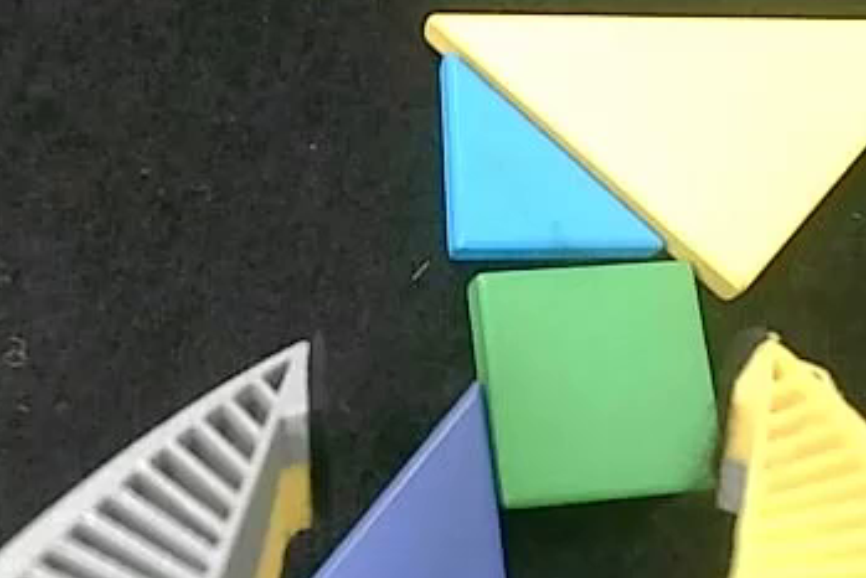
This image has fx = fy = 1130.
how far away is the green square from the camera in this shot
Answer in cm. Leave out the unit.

17.1

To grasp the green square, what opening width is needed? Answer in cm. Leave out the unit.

3.6

